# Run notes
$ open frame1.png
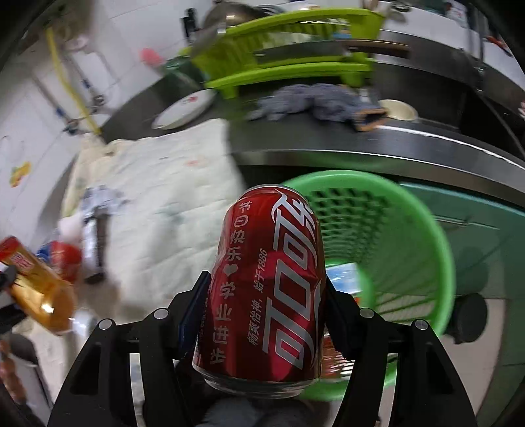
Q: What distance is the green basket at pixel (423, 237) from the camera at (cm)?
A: 18.6
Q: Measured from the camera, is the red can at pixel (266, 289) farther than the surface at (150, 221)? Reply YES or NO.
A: NO
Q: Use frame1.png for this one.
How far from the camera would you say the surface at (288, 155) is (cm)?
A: 26.9
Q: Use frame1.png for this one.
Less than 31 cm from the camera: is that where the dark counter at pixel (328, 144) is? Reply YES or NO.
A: YES
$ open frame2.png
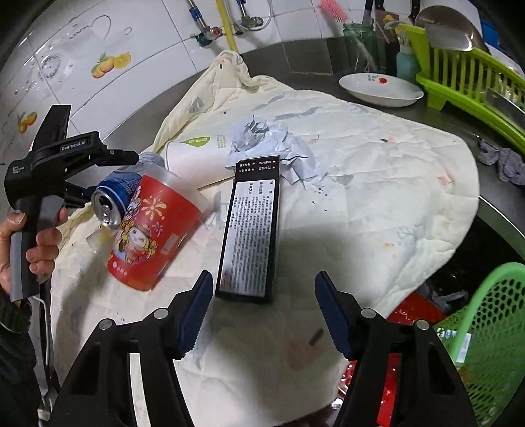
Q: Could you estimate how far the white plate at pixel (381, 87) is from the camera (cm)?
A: 32.1
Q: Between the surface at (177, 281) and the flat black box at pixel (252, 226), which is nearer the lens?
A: flat black box at pixel (252, 226)
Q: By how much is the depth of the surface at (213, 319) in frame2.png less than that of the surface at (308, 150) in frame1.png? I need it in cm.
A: 9.6
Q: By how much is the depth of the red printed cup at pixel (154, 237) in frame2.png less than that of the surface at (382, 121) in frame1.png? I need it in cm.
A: 6.0
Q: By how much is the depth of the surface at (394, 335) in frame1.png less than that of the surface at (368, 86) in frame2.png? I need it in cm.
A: 27.3
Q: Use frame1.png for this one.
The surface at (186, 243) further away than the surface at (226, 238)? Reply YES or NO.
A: YES
